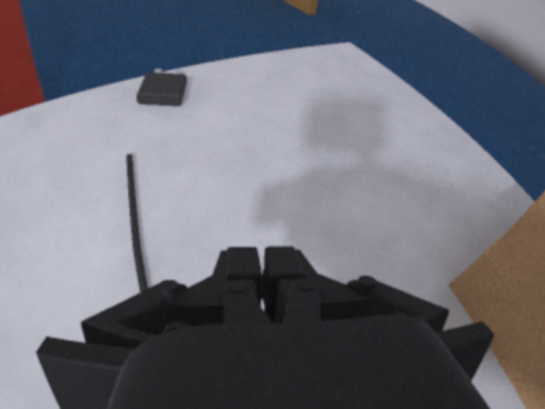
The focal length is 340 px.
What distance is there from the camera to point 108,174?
23.8cm

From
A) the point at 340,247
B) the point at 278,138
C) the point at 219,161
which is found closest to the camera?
the point at 340,247

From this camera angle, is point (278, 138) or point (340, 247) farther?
point (278, 138)

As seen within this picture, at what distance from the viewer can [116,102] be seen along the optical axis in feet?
0.96

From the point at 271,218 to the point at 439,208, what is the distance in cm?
15.1

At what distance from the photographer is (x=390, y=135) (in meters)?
0.33

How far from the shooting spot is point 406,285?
22.4 cm

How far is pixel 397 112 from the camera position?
359 mm

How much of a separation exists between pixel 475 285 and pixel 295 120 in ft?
0.70

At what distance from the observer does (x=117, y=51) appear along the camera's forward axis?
1.85 meters

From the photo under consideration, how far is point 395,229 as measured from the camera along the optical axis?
0.25 m

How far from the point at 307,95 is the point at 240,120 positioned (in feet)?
0.29

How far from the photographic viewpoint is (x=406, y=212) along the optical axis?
266mm

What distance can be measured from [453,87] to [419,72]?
30.1 cm

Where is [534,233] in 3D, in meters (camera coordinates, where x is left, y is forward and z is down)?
(-0.204, 0.212, 0.027)

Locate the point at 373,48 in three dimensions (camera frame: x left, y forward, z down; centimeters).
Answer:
(-83.2, 242.5, -119.2)

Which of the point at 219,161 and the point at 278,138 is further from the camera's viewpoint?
the point at 278,138

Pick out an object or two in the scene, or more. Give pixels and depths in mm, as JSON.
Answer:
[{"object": "box", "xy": [537, 333], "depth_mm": 163}, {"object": "charger", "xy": [163, 88], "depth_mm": 293}]
